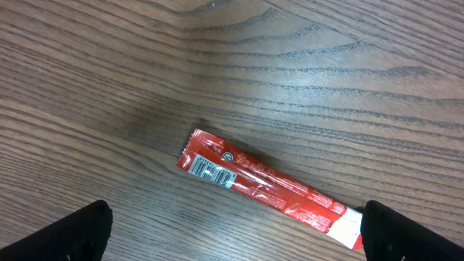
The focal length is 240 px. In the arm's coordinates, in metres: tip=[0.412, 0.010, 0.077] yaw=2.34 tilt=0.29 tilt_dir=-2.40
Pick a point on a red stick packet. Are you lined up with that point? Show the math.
Red stick packet: at (200, 162)
Going straight down, the gripper lands at: (230, 161)
Offset right in the image: about -0.022 m
Offset up in the image: about -0.001 m
Image right, in the arm's axes = (cos(yaw), sin(yaw)) = (cos(2.34), sin(2.34)) = (-0.696, 0.718)
Image up, in the arm's axes = (-sin(yaw), cos(yaw)) = (-0.718, -0.696)
Move = offset right * image right + offset up * image up = -0.022 * (-0.696, 0.718) + (-0.001) * (-0.718, -0.696) = (0.016, -0.015) m
Target = tip + move = (0.412, 0.010) + (0.016, -0.015) = (0.428, -0.005) m
Length of the move = sqrt(0.016^2 + (-0.015)^2) = 0.022 m
Lined up (within 0.02 m)? 0.022 >= 0.02, so no
